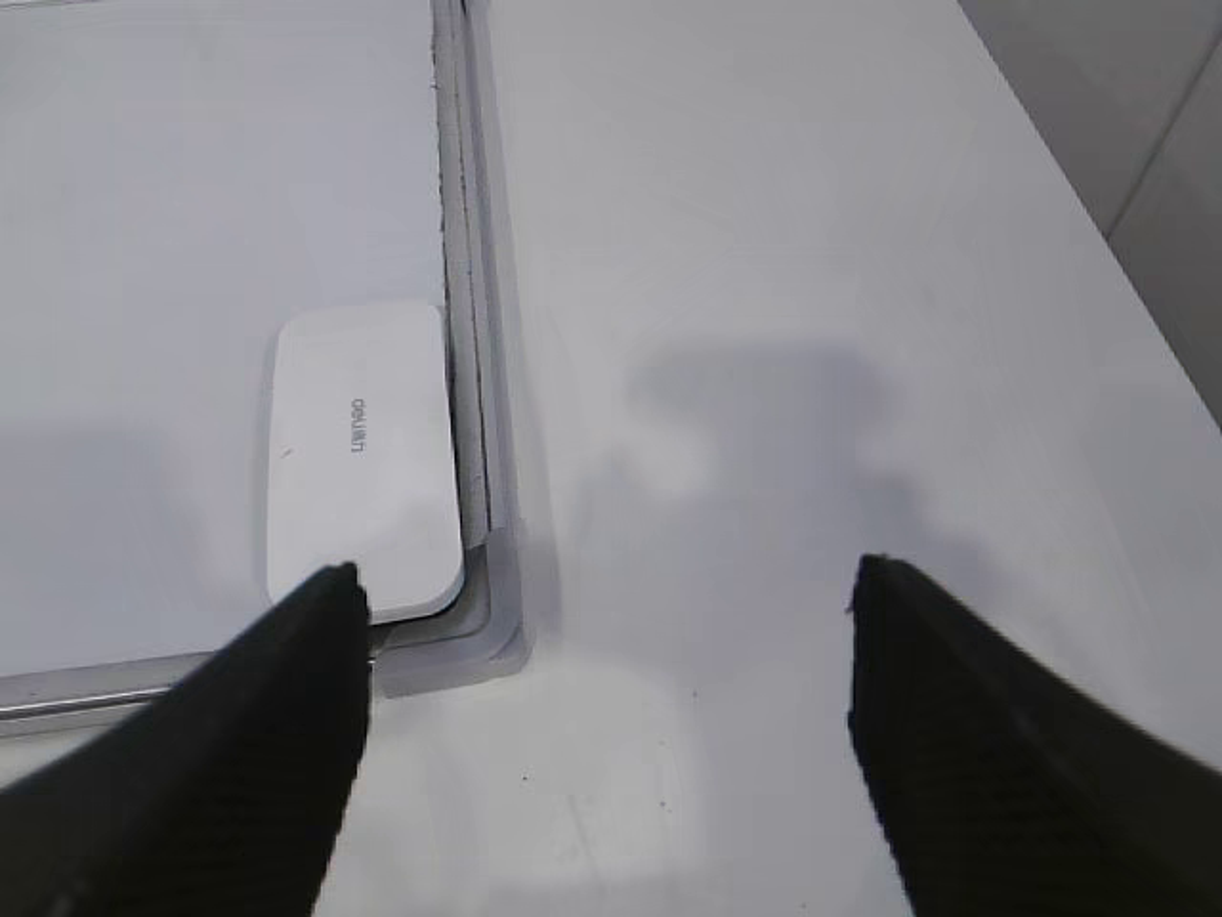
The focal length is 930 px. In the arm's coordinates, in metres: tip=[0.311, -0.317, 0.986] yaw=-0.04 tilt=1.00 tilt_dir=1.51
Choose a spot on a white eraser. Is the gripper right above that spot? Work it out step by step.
White eraser: pixel (363, 488)
Where the gripper would land: (575, 859)
Gap right in the picture ≈ -0.072 m
Gap up in the picture ≈ 0.109 m
Picture right, in the arm's axes = (cos(yaw), sin(yaw)) = (cos(-0.04), sin(-0.04)) = (0.999, -0.040)
Picture up, in the arm's axes = (-sin(yaw), cos(yaw)) = (0.040, 0.999)
Move = gap right × picture right + gap up × picture up = -0.072 × (0.999, -0.040) + 0.109 × (0.040, 0.999) = (-0.068, 0.112) m
Target = tip + move = (0.311, -0.317) + (-0.068, 0.112) = (0.243, -0.205) m
Length of the move = √((-0.068)² + 0.112²) = 0.131 m
Lined up (within 0.02 m)? 0.131 ≥ 0.02, so no
